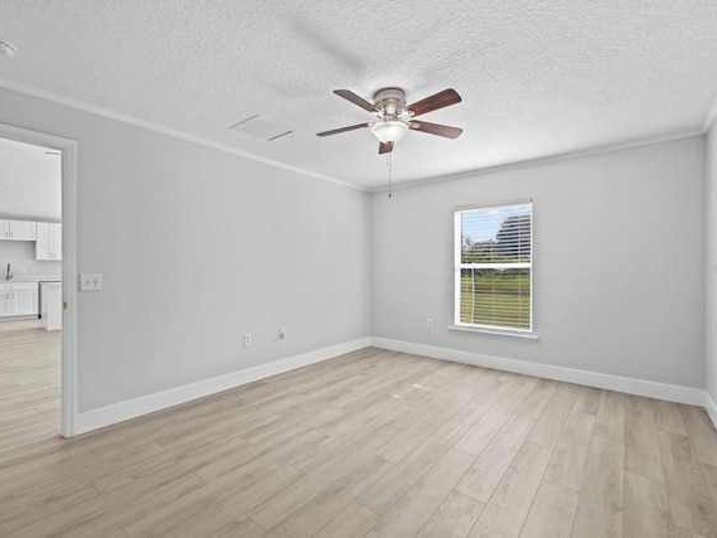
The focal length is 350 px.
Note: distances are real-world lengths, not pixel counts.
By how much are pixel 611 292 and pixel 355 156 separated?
10.1 ft

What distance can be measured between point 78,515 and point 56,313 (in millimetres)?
6993

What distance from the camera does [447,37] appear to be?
192cm

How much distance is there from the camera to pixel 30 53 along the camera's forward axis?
2.07m

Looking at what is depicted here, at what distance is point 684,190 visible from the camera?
331 centimetres

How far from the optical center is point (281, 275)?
169 inches

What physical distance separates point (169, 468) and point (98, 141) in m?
2.52

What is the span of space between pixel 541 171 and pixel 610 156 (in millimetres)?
654

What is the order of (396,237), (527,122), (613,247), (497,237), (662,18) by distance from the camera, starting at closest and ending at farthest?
1. (662,18)
2. (527,122)
3. (613,247)
4. (497,237)
5. (396,237)

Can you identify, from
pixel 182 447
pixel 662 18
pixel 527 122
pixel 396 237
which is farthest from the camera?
pixel 396 237

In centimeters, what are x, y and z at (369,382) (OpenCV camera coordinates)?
(13, 126, 390)

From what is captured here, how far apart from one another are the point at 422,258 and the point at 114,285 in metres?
3.70

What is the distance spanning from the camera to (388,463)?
231cm

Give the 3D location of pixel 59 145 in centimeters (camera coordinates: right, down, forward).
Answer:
(-224, -93, 262)

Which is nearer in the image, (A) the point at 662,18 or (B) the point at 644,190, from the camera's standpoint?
(A) the point at 662,18

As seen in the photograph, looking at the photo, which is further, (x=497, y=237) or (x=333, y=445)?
(x=497, y=237)

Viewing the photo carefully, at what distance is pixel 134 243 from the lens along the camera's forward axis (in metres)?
3.01

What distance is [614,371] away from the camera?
144 inches

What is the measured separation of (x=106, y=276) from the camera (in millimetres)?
2841

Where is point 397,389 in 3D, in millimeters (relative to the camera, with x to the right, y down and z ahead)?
(408, 1264, 3668)

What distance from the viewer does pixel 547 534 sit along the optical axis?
5.52 feet

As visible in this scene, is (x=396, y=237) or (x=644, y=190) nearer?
(x=644, y=190)

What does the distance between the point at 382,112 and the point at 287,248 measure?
93.0 inches
